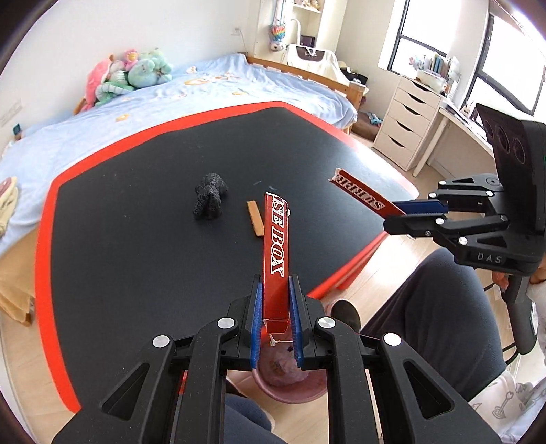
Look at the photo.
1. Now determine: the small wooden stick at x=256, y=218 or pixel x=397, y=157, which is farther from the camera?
Pixel x=397, y=157
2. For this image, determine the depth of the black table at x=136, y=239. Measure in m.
0.240 metres
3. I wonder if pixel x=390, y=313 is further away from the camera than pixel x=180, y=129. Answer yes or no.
No
